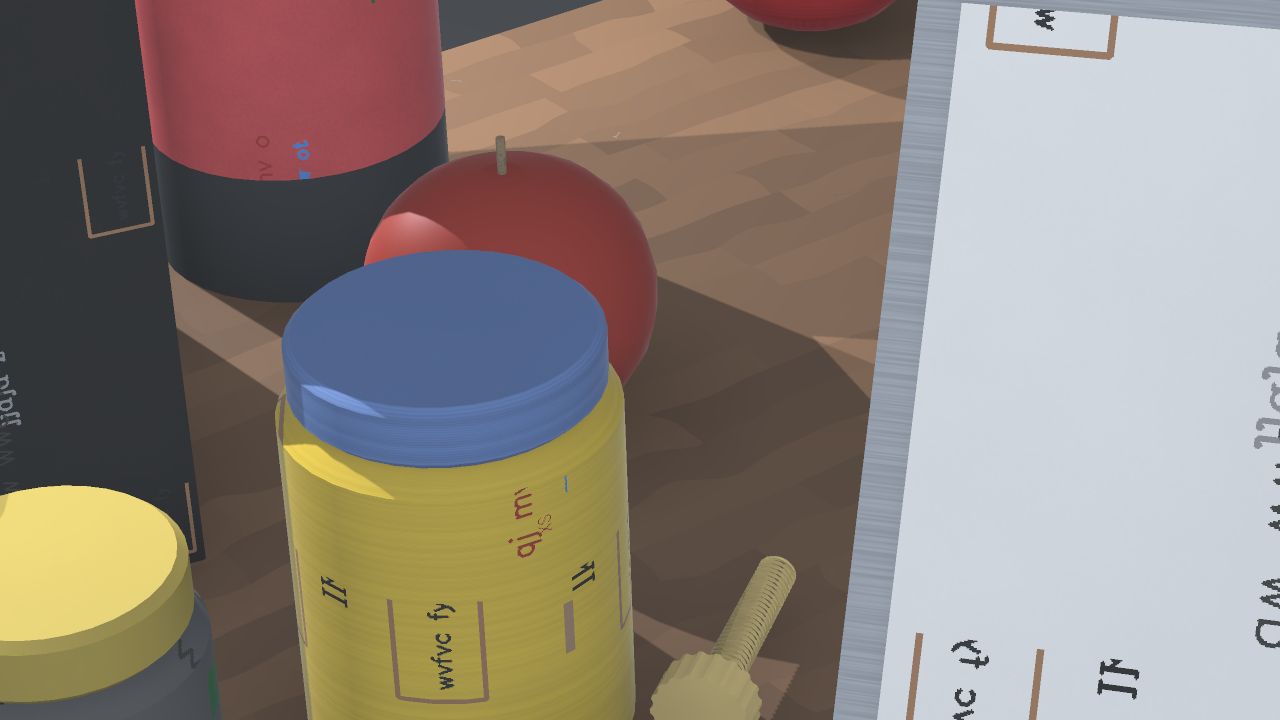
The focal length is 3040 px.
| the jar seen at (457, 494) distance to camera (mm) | 633 |
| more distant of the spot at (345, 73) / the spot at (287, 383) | spot at (345, 73) |
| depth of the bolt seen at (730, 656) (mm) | 704 |
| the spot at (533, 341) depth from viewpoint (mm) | 647 |
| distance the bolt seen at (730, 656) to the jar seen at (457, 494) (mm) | 101 |
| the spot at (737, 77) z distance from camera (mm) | 998 |
